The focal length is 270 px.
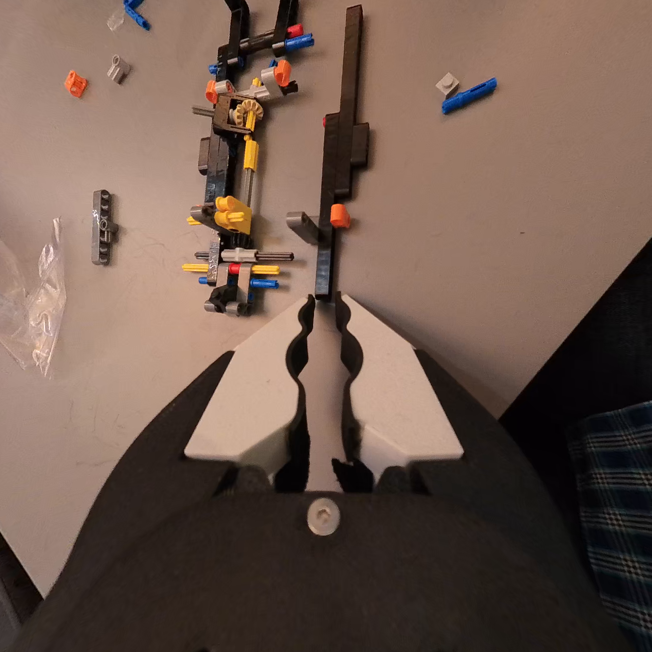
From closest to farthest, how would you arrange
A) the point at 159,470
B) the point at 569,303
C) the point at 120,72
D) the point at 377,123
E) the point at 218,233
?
the point at 159,470
the point at 569,303
the point at 377,123
the point at 218,233
the point at 120,72

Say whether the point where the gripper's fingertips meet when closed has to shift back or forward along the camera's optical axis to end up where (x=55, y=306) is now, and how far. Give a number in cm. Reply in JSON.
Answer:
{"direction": "forward", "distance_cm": 7.0}

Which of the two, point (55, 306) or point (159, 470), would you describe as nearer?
point (159, 470)

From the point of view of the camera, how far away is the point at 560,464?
171 mm

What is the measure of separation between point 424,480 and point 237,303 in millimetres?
126

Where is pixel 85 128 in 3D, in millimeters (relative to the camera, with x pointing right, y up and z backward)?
(-190, 156, -216)

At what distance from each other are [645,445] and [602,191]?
0.131 meters

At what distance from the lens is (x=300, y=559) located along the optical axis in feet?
0.144

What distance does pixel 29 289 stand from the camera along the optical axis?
232 mm

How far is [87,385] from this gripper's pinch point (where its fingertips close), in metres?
0.203

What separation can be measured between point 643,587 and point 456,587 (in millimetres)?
180

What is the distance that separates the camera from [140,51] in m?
0.200

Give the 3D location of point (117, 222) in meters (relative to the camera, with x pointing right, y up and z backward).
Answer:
(-0.156, 0.078, -0.205)

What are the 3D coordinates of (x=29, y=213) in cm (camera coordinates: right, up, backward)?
(-25.4, 9.7, -23.4)

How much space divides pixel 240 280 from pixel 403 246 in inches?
3.70

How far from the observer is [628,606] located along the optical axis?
0.434 ft

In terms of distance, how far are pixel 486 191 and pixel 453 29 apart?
86mm

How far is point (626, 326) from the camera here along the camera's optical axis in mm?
151

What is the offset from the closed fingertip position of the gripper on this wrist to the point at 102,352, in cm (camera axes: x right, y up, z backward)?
(-17.0, -3.6, -5.6)

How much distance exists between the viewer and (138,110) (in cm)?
20.0

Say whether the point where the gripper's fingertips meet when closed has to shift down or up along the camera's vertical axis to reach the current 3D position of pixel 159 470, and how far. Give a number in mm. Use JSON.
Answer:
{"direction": "down", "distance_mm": 47}

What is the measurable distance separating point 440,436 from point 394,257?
3.99 inches

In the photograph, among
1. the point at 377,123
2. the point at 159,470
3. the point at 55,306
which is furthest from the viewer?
the point at 55,306

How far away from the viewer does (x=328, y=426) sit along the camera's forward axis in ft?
0.507

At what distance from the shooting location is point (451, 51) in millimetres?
139

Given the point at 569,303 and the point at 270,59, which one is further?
the point at 270,59

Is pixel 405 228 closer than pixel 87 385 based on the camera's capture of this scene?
Yes
